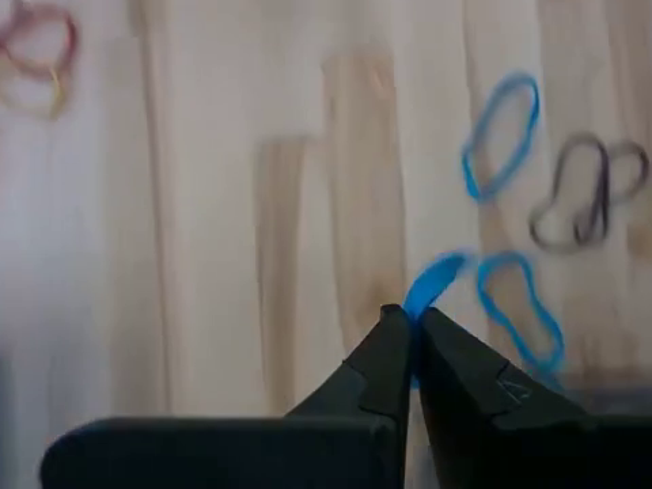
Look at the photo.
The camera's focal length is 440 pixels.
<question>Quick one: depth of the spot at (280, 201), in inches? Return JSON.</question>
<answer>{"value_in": 10.2}</answer>
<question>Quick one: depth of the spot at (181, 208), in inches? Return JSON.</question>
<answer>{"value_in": 10.3}</answer>
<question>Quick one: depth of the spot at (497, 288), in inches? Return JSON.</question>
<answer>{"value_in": 9.8}</answer>
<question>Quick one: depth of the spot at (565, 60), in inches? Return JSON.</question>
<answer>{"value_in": 10.0}</answer>
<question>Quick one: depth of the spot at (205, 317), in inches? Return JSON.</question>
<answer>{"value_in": 10.2}</answer>
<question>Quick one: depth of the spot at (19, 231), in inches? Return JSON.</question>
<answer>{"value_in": 10.5}</answer>
